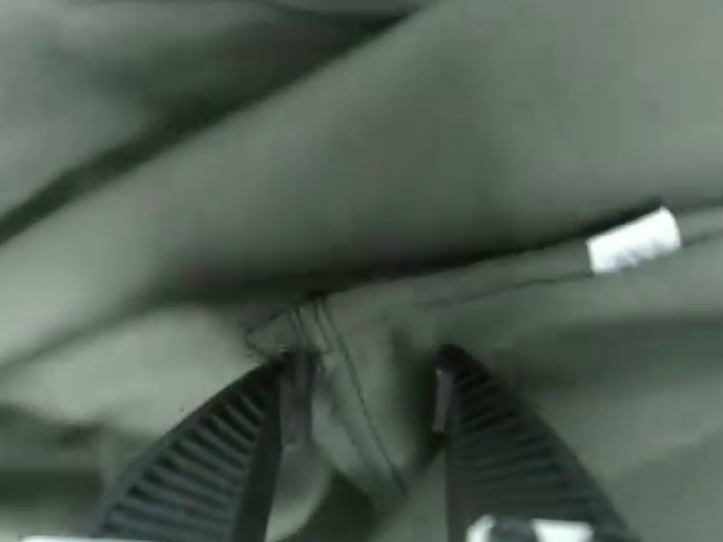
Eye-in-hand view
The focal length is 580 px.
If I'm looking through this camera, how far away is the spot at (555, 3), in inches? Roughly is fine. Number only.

4

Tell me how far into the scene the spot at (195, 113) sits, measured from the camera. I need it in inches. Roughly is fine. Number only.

5

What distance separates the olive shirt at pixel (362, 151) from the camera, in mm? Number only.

112

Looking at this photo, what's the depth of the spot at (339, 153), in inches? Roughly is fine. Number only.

4

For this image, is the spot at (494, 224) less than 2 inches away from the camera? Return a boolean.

False

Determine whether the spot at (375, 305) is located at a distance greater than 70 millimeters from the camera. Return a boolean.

True

